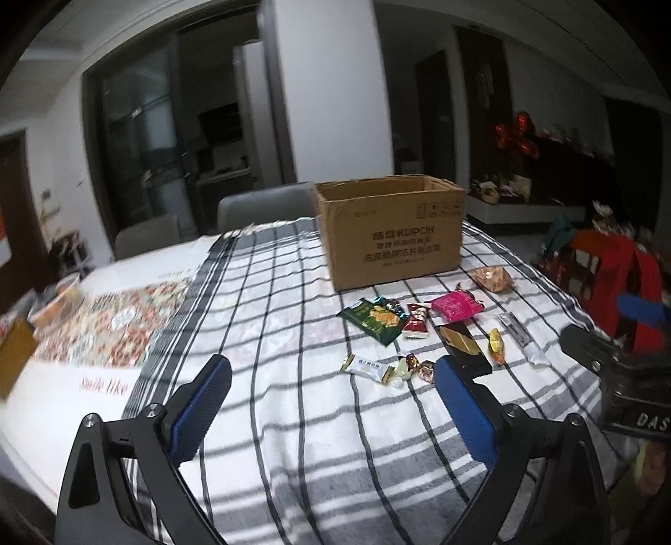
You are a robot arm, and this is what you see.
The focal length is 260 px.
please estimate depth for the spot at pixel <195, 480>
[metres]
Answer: 0.167
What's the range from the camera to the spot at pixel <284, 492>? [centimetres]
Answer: 15.4
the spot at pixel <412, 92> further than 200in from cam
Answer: no
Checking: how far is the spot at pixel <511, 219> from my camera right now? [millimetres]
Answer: 2072
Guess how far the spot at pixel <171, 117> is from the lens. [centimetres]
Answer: 119.2
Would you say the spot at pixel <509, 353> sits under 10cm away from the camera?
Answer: no
